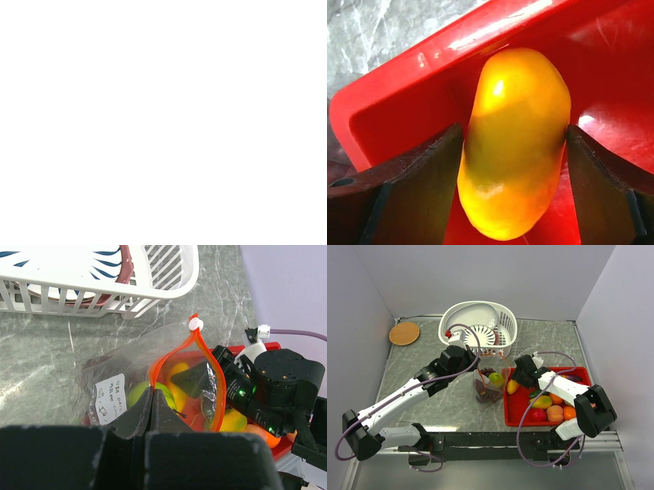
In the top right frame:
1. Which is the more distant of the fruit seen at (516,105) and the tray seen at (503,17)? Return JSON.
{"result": "fruit"}
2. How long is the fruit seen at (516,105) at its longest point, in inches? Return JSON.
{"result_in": 3.7}
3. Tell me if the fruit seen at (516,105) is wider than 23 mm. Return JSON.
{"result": true}
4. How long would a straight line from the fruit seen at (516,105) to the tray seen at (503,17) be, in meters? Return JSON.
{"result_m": 0.039}
